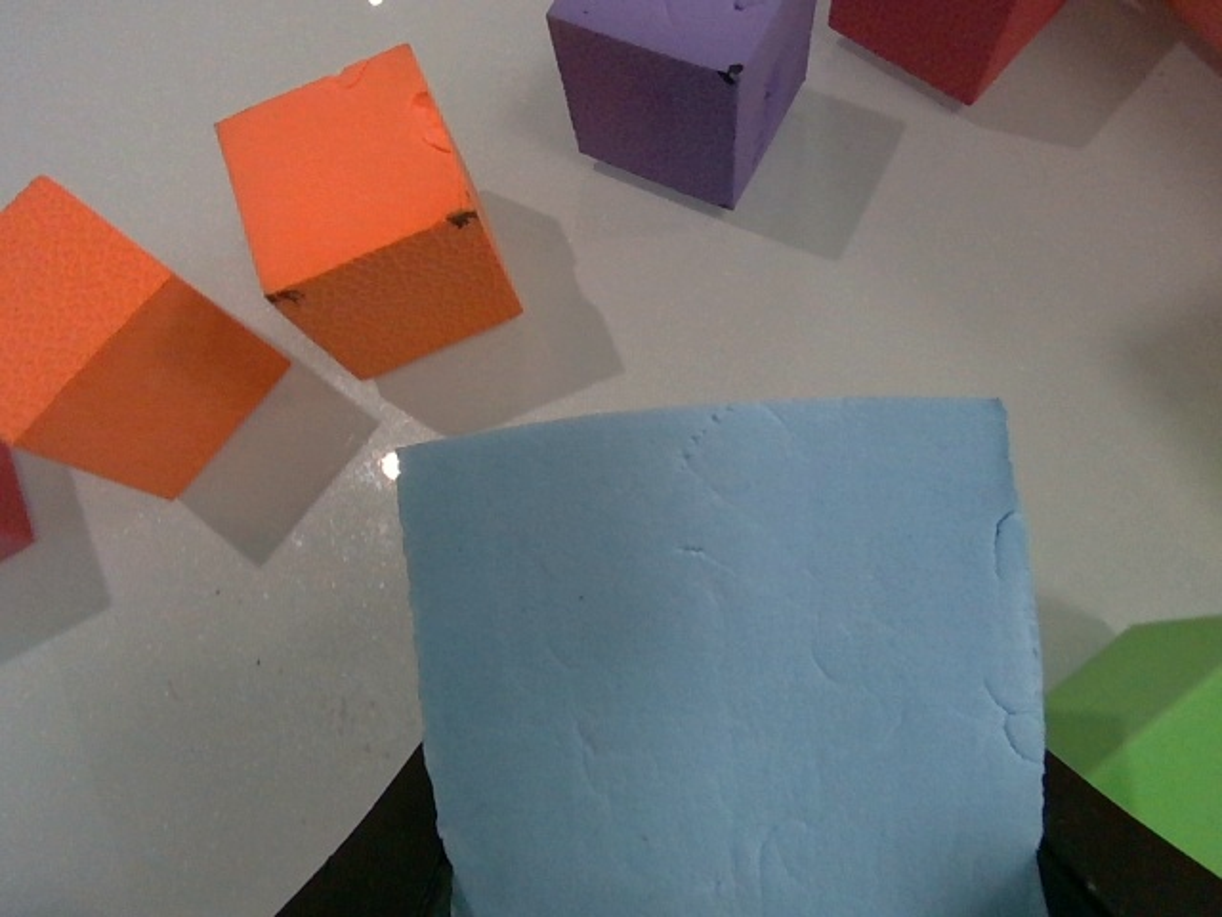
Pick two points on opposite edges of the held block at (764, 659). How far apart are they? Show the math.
Physical size ≈ 5.6 cm
Opposite edges: (418, 663), (1039, 657)
Size in the image = √((1039 - 418)² + (663 - 657)²) = 621 px
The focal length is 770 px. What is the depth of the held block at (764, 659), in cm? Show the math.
Depth = focal length · physical size / size in the image = 770 · 5.6 / 621 = 6.9 cm
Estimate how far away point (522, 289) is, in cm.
25.5
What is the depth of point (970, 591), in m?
0.07
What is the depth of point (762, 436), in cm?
6.9
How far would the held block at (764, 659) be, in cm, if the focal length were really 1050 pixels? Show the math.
Depth = focal length · physical size / size in the image = 1050 · 5.6 / 621 = 9.5 cm
